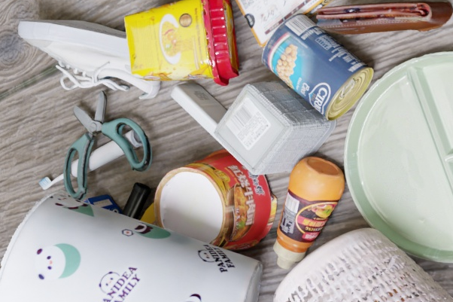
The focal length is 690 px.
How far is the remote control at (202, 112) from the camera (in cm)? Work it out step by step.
Edges: (177, 84), (219, 123)
Real span across the view ≈ 7.4 cm
Span in the image = √((219 - 177)² + (123 - 84)²) = 57 px
Depth = focal length × real span / span in the image = 690 × 7.4 / 57 = 89.6 cm
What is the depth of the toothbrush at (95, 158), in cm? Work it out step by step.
Edges: (41, 188), (136, 138)
Real span across the view ≈ 16.3 cm
Span in the image = √((136 - 41)² + (188 - 138)²) = 107 px
Depth = focal length × real span / span in the image = 690 × 16.3 / 107 = 105.1 cm
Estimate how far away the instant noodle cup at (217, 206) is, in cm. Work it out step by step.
Edges: (161, 179), (275, 218)
Real span across the view ≈ 15.5 cm
Span in the image = √((275 - 161)² + (218 - 179)²) = 120 px
Depth = focal length × real span / span in the image = 690 × 15.5 / 120 = 89.1 cm
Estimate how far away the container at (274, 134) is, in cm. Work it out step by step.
Edges: (239, 93), (317, 150)
Real span across the view ≈ 11.5 cm
Span in the image = √((317 - 239)² + (150 - 93)²) = 97 px
Depth = focal length × real span / span in the image = 690 × 11.5 / 97 = 81.8 cm
